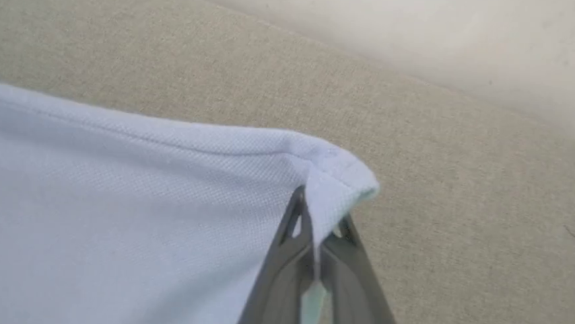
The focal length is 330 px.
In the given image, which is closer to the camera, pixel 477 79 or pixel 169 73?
pixel 169 73

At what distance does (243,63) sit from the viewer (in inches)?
11.72

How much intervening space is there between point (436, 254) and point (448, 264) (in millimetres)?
11

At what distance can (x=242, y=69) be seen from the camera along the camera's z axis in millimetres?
294

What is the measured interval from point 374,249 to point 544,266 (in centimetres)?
14.1

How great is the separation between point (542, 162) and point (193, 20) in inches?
13.98

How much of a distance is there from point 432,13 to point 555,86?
17.6 centimetres

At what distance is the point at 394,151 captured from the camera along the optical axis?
26.7cm

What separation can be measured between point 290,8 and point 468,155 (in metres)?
0.284

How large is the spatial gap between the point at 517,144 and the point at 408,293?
0.585 feet

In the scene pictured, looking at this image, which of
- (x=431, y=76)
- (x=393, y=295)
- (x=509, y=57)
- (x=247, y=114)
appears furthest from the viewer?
(x=431, y=76)

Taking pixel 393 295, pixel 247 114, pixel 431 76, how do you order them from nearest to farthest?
pixel 393 295 → pixel 247 114 → pixel 431 76

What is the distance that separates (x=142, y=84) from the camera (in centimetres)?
28.0

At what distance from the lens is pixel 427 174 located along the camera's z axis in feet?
0.856

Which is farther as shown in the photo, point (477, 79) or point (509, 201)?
point (477, 79)

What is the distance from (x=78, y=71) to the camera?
0.929ft

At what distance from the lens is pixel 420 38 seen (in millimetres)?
372

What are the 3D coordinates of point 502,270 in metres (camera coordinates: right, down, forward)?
(0.165, 0.084, 0.236)

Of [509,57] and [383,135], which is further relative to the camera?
[509,57]

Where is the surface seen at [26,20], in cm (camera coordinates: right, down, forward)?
(-23.6, -12.8, 30.4)

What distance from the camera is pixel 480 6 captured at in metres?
0.304

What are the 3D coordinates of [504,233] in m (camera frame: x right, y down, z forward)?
(0.174, 0.057, 0.247)

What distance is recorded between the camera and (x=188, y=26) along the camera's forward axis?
0.314 m
